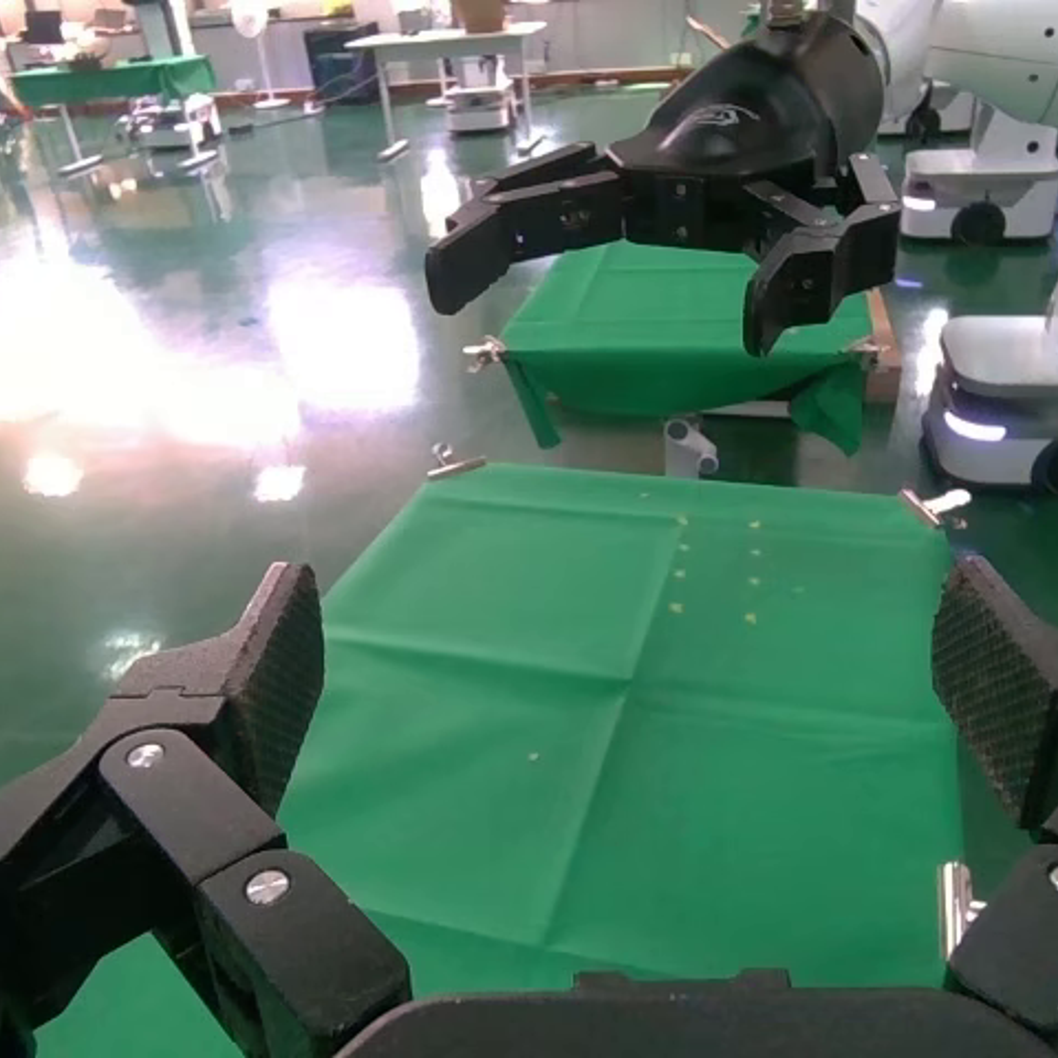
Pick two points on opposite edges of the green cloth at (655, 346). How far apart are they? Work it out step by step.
Real size ≈ 51.1 cm
Edge pixels: (505, 343), (845, 350)
Apparent size = √((845 - 505)² + (350 - 343)²) = 340 px
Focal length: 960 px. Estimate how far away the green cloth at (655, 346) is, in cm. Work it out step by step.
Distance from the camera = focal length · real size / apparent size = 960 · 51.1 / 340 = 144.3 cm
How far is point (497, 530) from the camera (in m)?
1.010
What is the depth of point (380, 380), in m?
2.829
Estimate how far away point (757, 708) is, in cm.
77.9
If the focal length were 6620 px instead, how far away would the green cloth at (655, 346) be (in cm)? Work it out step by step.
Distance from the camera = focal length · real size / apparent size = 6620 · 51.1 / 340 = 994.9 cm
